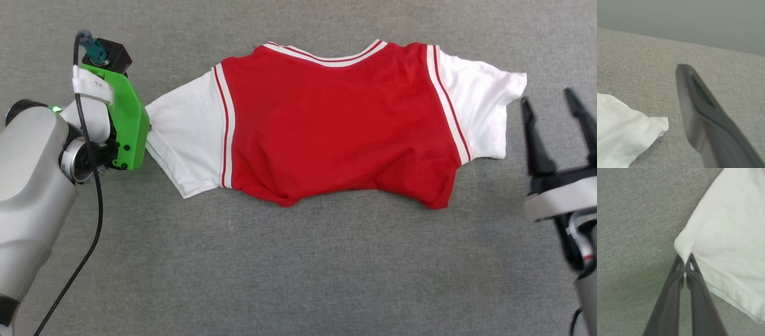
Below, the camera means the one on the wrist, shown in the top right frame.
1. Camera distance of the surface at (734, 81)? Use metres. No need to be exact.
0.32 metres
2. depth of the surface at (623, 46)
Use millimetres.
314 millimetres
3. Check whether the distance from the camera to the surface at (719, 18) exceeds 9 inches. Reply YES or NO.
YES
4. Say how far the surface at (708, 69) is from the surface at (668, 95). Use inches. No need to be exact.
3 inches
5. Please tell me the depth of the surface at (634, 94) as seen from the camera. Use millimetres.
251 millimetres
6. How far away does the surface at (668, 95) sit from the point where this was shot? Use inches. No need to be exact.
10 inches
